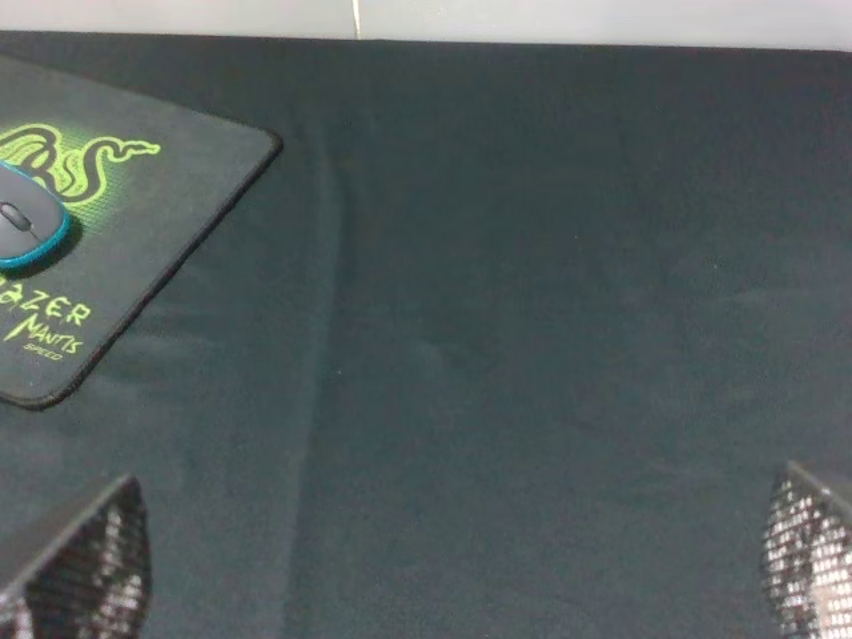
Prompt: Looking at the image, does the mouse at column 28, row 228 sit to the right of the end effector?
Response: No.

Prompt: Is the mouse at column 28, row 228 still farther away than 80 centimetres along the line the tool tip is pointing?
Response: No.

